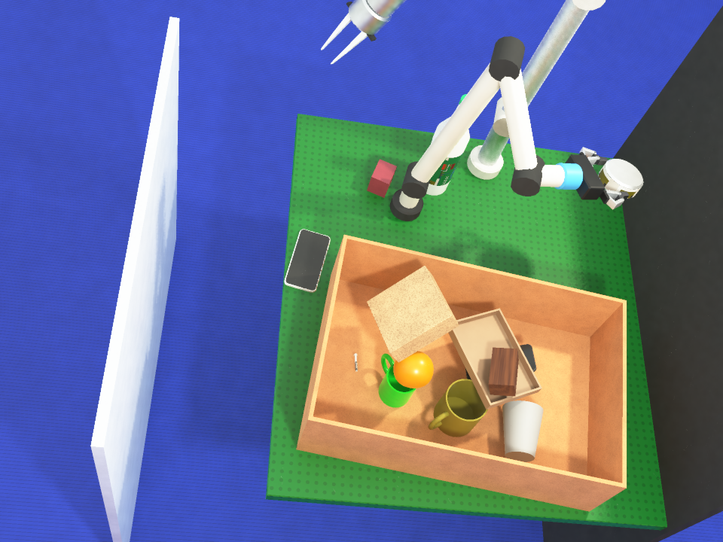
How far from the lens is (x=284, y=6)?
10.595 feet

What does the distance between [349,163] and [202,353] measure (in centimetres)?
76.7

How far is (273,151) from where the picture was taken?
2907mm

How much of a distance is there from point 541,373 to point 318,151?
720mm

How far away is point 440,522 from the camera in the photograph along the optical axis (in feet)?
7.92

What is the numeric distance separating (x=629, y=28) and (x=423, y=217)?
6.236 feet

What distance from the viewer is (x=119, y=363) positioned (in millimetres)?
1521

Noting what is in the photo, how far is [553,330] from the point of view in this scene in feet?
6.49

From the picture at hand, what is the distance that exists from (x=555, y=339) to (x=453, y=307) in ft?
0.78

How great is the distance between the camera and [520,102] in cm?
162.4

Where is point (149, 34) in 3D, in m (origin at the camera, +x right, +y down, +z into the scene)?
(-0.722, -0.807, 3.050)

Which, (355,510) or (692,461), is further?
(355,510)

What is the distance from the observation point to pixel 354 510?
2385 millimetres

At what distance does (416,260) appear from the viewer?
1828mm

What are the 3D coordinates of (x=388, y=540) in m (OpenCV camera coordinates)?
(0.071, 0.711, 2.363)

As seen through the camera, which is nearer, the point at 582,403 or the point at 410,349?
the point at 410,349

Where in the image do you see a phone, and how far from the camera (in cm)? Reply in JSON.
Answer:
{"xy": [307, 260], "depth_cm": 194.2}

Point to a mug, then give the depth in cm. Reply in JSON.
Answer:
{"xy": [462, 406], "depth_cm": 184.4}

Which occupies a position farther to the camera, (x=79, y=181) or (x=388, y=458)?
(x=79, y=181)
